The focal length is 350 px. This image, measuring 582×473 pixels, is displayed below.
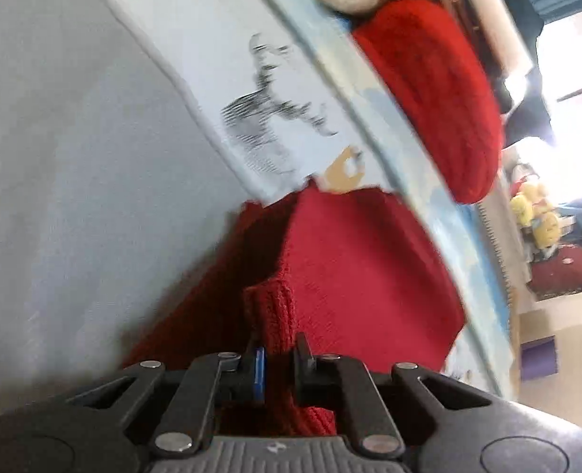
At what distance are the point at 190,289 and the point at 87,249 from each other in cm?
8.4

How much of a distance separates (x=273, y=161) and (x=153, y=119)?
0.150 metres

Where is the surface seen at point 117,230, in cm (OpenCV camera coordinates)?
(-12.2, -0.5, 22.7)

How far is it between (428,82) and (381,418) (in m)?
0.894

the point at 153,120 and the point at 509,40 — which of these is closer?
the point at 153,120

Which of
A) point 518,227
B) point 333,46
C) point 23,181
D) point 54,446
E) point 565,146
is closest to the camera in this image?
point 54,446

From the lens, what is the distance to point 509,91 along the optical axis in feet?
2.650

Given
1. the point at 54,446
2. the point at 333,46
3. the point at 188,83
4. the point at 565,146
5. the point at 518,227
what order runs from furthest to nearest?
the point at 565,146 → the point at 518,227 → the point at 333,46 → the point at 188,83 → the point at 54,446

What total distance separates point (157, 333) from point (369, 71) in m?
0.786

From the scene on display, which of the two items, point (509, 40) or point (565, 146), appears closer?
point (509, 40)

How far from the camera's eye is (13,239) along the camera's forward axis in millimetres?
166

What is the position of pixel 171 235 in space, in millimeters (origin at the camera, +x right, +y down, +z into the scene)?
(-92, -2, 261)

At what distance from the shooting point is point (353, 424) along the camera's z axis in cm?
6.5

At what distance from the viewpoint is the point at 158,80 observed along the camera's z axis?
29.4 cm

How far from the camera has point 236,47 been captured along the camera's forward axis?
0.409 m

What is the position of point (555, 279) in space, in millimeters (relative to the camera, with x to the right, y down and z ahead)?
(1398, 202, 1460)

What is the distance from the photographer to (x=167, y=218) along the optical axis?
10.34 inches

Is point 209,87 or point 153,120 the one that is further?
point 209,87

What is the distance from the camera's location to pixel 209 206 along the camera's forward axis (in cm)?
29.9

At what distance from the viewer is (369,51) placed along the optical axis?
31.04 inches

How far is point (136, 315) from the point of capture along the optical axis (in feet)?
0.716

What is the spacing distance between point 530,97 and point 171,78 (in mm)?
1052

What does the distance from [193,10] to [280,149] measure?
0.710 feet
